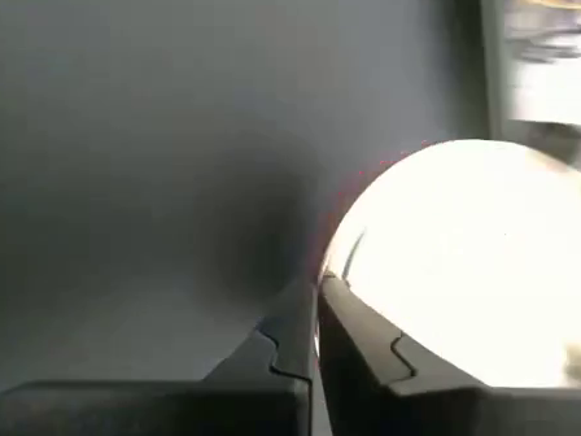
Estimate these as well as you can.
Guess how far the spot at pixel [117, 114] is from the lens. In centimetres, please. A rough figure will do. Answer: 10 cm.
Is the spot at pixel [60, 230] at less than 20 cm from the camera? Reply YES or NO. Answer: YES.
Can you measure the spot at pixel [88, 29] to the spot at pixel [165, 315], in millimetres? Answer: 72 mm.
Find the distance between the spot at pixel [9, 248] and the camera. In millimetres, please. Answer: 86 mm.
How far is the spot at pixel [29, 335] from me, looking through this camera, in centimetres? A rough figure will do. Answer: 9 cm.
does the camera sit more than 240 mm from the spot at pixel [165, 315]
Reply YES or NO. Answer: NO.
